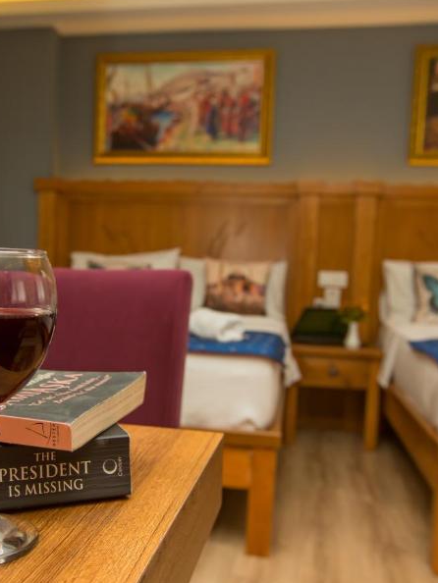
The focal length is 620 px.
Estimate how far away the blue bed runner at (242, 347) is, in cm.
234.4
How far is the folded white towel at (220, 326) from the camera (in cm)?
249.0
